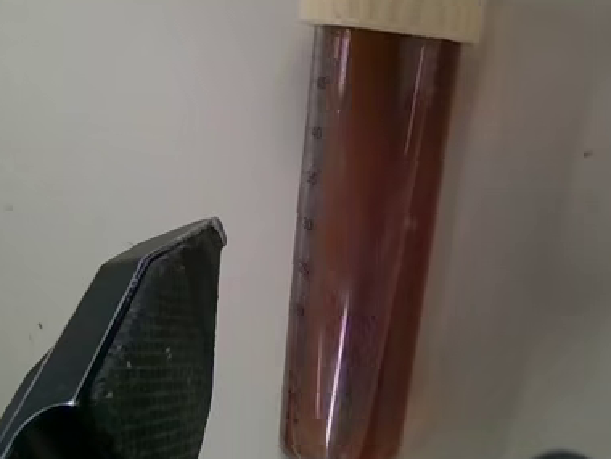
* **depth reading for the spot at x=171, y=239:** 3.6 inches
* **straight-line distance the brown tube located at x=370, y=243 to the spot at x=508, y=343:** 1.4 inches
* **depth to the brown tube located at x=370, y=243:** 4.8 inches
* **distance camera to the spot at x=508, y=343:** 5.1 inches
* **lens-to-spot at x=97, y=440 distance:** 2.6 inches
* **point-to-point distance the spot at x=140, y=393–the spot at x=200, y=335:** 0.8 inches
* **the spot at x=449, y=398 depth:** 5.4 inches
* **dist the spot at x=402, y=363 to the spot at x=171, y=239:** 2.5 inches
